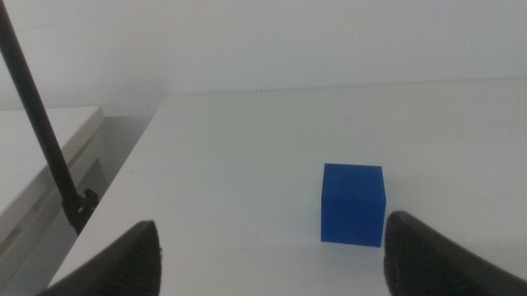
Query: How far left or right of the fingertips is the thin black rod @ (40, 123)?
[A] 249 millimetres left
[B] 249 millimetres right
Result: A
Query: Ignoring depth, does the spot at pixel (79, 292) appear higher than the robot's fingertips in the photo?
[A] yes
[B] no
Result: B
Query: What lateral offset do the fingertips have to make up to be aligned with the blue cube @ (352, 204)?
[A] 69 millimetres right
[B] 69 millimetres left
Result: A
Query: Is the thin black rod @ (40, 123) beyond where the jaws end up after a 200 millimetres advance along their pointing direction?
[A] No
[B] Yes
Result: B
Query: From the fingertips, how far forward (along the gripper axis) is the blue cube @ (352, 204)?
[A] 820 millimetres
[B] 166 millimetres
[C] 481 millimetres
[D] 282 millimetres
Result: B
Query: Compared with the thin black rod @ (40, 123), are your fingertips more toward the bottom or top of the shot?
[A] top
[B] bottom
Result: B
